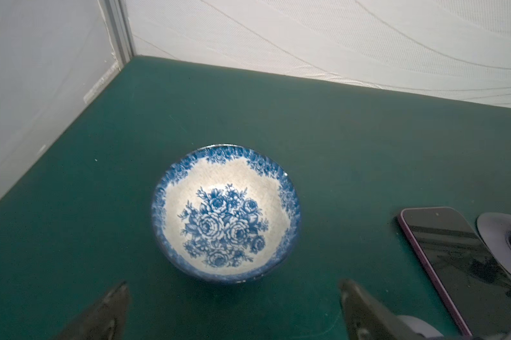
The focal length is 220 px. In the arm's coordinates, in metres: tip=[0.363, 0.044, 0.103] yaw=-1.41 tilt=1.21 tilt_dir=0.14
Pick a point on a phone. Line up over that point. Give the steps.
Phone: pixel (487, 305)
Going straight down, the gripper lands at: (226, 331)
Error right in the picture ≈ 0.225 m
Error up in the picture ≈ 0.019 m
Picture right, in the arm's axes = (cos(yaw), sin(yaw)) = (cos(-1.41), sin(-1.41)) = (0.160, -0.987)
Picture up, in the arm's axes = (-sin(yaw), cos(yaw)) = (0.987, 0.160)
Move = error right × picture right + error up × picture up = 0.225 × (0.160, -0.987) + 0.019 × (0.987, 0.160) = (0.055, -0.219) m
New position = tip + move = (0.363, 0.044) + (0.055, -0.219) = (0.418, -0.175) m
Length of the move = √(0.055² + (-0.219)²) = 0.226 m
Lined up before moving (within 0.02 m)? 0.226 ≥ 0.02, so no
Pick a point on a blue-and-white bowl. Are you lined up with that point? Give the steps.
Blue-and-white bowl: pixel (225, 205)
Going straight down, the gripper lands at: (226, 331)
Error right in the picture ≈ -0.004 m
Error up in the picture ≈ 0.098 m
Picture right, in the arm's axes = (cos(yaw), sin(yaw)) = (cos(-1.41), sin(-1.41)) = (0.160, -0.987)
Picture up, in the arm's axes = (-sin(yaw), cos(yaw)) = (0.987, 0.160)
Move = error right × picture right + error up × picture up = -0.004 × (0.160, -0.987) + 0.098 × (0.987, 0.160) = (0.096, 0.020) m
New position = tip + move = (0.363, 0.044) + (0.096, 0.020) = (0.459, 0.064) m
Length of the move = √(0.096² + 0.020²) = 0.098 m
Lined up (within 0.02 m)? 0.098 ≥ 0.02, so no
